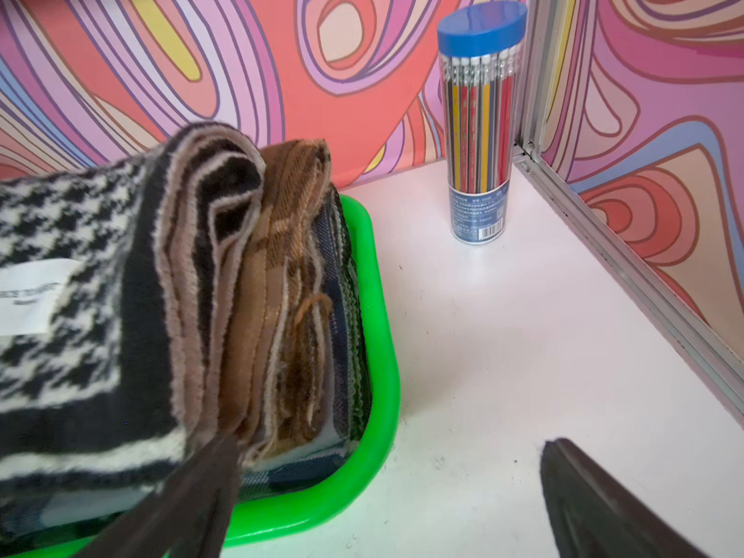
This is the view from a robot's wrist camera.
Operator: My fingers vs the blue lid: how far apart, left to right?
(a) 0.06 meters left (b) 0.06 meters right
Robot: (b)
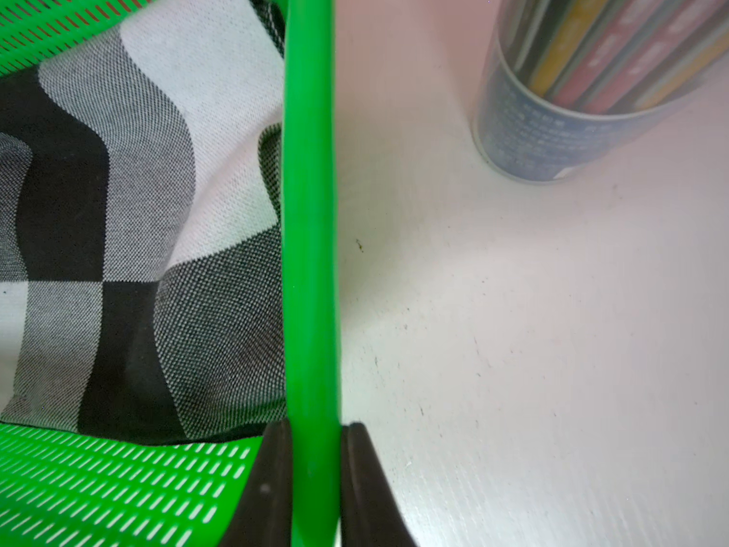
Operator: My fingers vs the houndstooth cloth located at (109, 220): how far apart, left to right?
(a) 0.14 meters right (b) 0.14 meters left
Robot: (b)
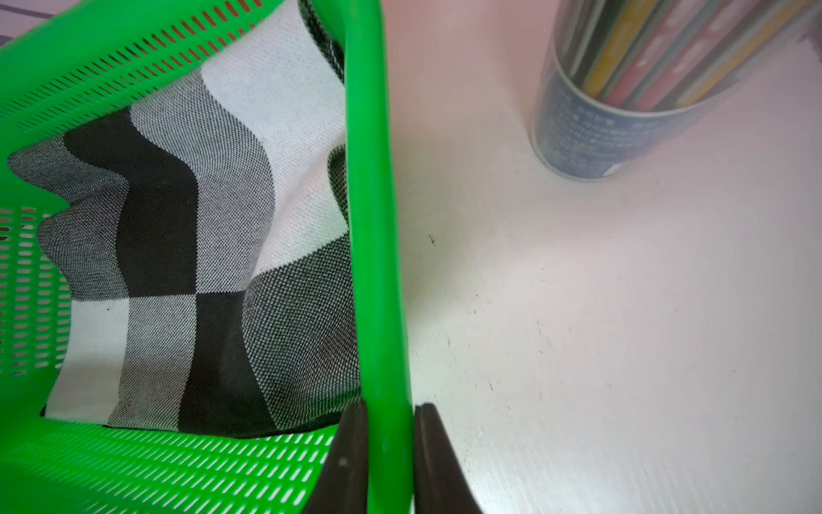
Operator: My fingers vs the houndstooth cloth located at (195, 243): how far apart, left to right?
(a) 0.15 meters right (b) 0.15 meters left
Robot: (b)
